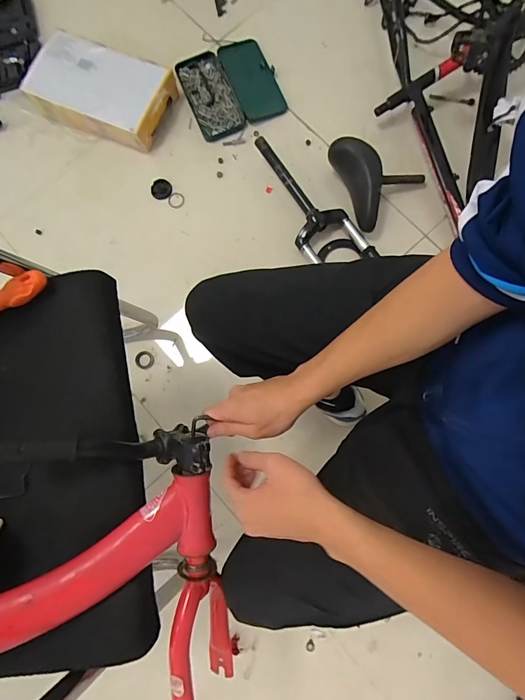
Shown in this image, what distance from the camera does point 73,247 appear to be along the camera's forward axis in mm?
1017

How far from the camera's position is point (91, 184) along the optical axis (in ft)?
3.424

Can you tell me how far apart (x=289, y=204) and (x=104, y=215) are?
0.486 m

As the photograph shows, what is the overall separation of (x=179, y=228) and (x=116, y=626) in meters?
0.856

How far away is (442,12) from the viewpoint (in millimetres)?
1023

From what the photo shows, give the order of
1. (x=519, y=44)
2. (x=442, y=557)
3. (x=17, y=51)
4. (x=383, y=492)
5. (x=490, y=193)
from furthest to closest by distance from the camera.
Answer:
(x=17, y=51), (x=519, y=44), (x=383, y=492), (x=442, y=557), (x=490, y=193)

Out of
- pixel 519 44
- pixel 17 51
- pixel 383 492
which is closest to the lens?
pixel 383 492

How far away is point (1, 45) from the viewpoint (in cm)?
108.2

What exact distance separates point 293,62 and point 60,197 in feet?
2.579

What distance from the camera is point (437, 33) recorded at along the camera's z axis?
107.9 cm

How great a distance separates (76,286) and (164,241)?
21.00 inches

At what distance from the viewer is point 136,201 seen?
102.8 centimetres

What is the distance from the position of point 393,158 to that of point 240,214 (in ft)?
1.572

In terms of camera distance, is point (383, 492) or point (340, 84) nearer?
point (383, 492)

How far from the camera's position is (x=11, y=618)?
0.412 meters

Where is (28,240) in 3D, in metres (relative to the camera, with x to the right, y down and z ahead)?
(-0.613, -0.286, 1.032)

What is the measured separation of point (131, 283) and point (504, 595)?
0.938 metres

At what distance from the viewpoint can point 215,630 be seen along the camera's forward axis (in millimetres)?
566

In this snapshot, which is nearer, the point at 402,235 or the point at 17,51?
the point at 402,235

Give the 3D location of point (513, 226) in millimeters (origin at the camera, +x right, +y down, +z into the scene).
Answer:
(171, -84, 269)

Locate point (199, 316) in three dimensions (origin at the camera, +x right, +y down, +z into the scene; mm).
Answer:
(-81, -43, 510)

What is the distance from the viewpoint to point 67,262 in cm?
101.2

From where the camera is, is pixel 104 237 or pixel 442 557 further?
pixel 104 237
